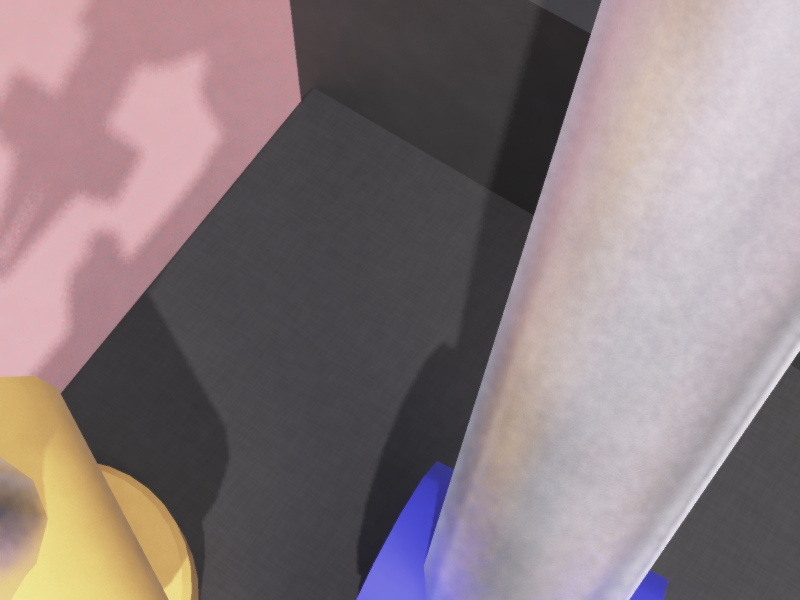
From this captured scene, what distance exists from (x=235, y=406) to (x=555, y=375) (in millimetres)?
397

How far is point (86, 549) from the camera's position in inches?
20.74

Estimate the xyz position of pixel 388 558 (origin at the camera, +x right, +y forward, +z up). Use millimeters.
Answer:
(-5, 541, -109)

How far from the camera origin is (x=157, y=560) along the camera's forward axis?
2.143ft

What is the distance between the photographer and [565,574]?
0.434 m

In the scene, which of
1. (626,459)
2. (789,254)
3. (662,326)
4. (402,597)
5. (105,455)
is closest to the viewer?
(789,254)

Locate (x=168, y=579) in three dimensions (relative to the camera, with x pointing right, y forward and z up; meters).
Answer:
(-0.118, 0.649, -0.142)

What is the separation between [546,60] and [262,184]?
0.220 meters

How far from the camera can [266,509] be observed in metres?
0.700

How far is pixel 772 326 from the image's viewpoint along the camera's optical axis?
31.1 cm

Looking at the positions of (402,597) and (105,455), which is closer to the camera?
(402,597)

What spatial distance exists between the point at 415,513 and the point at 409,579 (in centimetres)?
2.9

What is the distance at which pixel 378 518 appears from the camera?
69.9 cm

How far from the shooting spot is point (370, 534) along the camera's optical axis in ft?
2.280

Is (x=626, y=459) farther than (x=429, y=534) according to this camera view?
No

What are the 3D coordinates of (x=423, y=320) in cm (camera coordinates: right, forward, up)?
(1.4, 74.6, -1.2)

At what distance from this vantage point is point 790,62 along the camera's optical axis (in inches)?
9.38

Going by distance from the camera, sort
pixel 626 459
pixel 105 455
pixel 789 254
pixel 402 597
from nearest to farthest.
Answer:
pixel 789 254 → pixel 626 459 → pixel 402 597 → pixel 105 455

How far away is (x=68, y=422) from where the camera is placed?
57.9 cm

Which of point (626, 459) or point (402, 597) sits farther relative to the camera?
point (402, 597)

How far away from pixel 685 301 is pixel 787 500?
443 mm

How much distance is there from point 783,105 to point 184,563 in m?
0.480

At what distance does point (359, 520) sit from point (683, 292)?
42.7 centimetres
